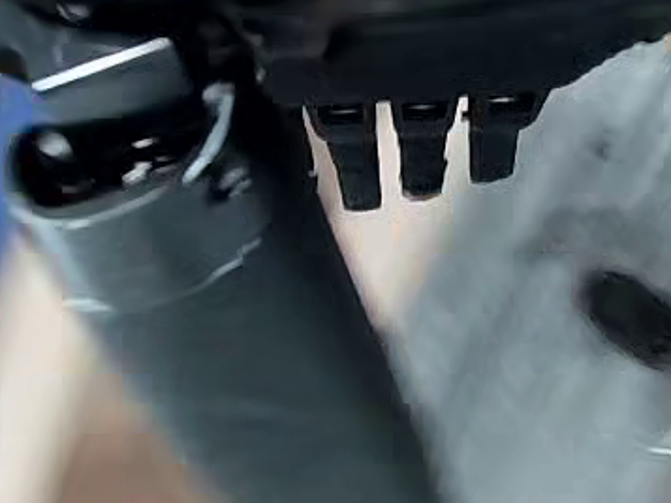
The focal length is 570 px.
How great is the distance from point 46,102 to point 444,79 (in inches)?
1.84

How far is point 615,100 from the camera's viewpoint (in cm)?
60.0

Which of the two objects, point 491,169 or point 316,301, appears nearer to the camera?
point 316,301

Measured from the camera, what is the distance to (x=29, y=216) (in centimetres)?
6.9

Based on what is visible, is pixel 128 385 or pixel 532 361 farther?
pixel 532 361

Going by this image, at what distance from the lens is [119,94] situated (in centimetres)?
6.5

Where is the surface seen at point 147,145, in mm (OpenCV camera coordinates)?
(-22, -13, 68)

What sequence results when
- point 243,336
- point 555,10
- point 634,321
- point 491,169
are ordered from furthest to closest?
point 634,321, point 491,169, point 243,336, point 555,10

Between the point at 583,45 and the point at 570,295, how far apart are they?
580mm

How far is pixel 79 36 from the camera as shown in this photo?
0.061 meters

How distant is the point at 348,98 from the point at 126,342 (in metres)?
0.046

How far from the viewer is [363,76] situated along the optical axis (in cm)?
7.0

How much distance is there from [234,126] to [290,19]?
15 mm

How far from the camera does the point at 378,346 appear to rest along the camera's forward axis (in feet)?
0.357

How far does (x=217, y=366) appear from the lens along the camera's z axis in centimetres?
9.1

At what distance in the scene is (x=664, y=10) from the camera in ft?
0.200

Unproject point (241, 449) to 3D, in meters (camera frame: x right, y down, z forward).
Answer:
(-0.017, 0.036, 0.104)

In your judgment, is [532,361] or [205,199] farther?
[532,361]

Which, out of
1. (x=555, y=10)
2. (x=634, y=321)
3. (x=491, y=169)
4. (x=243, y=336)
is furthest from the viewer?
(x=634, y=321)

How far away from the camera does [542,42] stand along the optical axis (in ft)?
0.211

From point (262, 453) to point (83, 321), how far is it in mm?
43

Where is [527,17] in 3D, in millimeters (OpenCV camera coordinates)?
(21, -25, 60)
